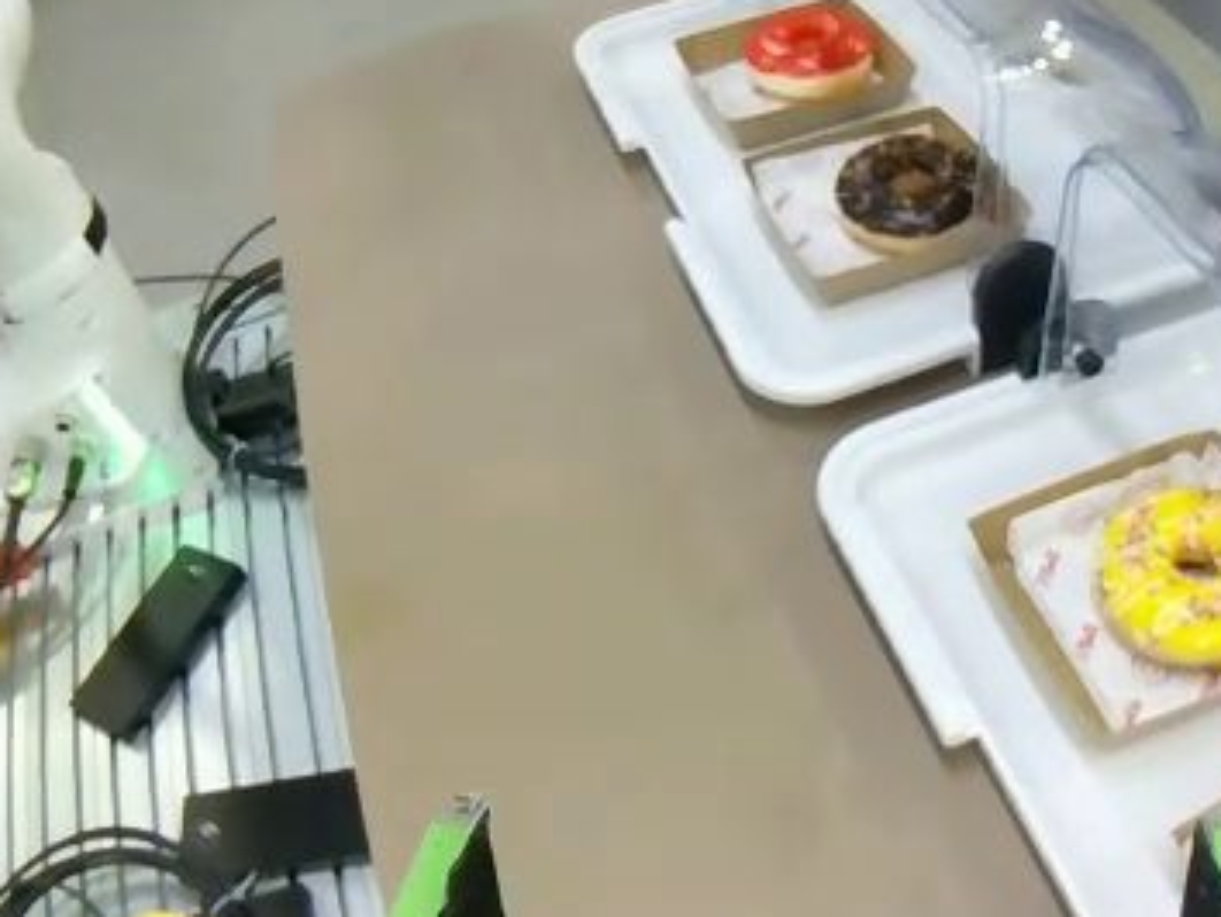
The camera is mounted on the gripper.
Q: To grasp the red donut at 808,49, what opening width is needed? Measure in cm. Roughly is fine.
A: 9 centimeters
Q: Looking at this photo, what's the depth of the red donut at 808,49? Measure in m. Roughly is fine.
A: 0.85 meters
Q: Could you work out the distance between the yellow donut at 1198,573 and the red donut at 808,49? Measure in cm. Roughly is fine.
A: 50 centimeters
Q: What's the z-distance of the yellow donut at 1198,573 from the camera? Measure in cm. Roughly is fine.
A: 55 centimeters
